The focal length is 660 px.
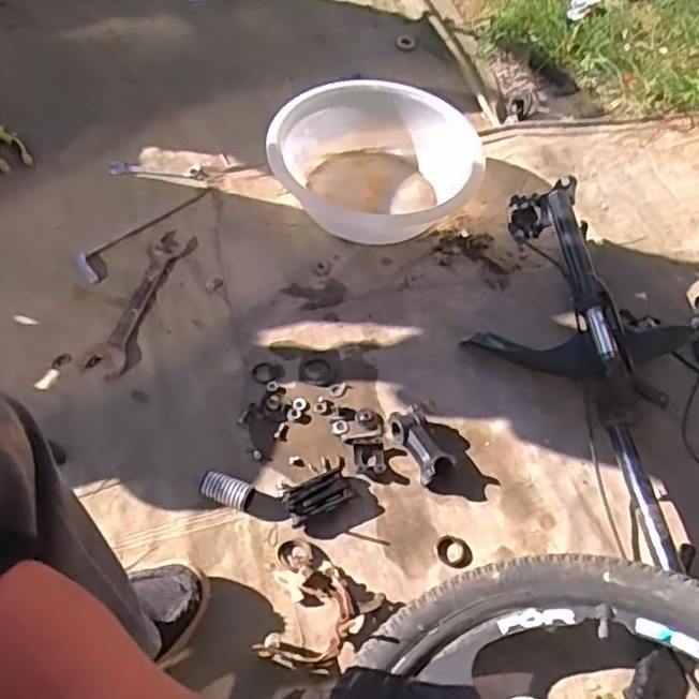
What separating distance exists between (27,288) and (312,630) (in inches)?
24.43

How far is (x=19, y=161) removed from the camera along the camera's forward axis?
109.0cm

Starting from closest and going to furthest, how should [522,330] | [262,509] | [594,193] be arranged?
1. [262,509]
2. [522,330]
3. [594,193]

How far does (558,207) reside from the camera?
3.072ft

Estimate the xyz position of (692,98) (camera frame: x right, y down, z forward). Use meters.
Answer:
(0.669, -0.491, 1.285)

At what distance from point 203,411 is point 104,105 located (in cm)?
67.8

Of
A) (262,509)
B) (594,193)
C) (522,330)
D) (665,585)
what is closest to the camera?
(665,585)

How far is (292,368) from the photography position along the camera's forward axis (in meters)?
0.91

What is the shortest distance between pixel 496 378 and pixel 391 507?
0.24m

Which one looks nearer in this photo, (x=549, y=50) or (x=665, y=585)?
(x=665, y=585)

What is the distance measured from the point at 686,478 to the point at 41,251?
95.1 centimetres

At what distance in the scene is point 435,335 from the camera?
96.9 cm

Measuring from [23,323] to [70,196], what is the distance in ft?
0.85

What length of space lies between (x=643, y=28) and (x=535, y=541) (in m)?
1.15

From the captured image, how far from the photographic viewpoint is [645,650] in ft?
2.35

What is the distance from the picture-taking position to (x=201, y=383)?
0.89m

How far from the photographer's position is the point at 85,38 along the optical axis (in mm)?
1236

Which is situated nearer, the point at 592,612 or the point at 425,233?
the point at 592,612

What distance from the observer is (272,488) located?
0.81 m

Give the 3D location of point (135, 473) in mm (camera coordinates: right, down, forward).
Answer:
(-262, 152, 806)

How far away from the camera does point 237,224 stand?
103.3 cm

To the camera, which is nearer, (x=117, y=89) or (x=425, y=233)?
(x=425, y=233)

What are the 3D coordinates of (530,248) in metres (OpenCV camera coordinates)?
(0.288, -0.162, 1.050)
